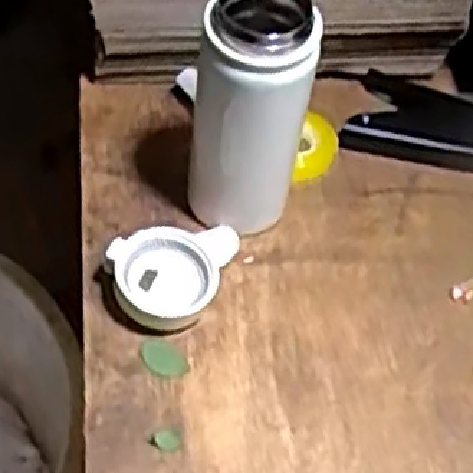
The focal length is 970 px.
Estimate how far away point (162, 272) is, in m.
0.634
